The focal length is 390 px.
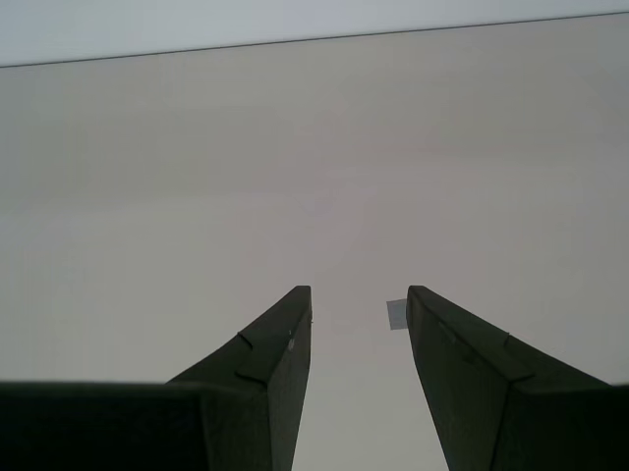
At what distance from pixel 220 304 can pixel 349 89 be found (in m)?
0.226

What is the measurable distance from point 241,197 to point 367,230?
11.3 cm

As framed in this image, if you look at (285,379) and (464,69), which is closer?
(285,379)

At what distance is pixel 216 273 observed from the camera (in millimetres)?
322

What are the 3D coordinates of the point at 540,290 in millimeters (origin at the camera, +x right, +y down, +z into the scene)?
(176, 42, 309)

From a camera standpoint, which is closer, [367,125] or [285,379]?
[285,379]

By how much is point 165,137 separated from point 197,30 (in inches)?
4.12

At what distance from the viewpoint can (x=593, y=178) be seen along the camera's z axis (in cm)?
32.9

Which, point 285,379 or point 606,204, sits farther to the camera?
point 606,204

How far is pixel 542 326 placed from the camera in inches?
11.93

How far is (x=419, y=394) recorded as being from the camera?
0.295 meters

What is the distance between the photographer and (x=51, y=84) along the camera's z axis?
36.9cm

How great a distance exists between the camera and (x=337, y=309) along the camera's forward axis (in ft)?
1.023

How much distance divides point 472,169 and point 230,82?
0.776ft

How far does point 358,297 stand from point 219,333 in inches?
4.54

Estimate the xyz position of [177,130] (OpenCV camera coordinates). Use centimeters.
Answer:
(-13.4, -10.1, 35.4)

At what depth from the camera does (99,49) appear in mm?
362

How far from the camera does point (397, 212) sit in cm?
32.9

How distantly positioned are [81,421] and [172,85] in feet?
1.273

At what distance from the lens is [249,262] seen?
32.3 centimetres

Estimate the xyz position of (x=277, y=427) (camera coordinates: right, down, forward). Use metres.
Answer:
(-0.007, 0.031, 0.063)
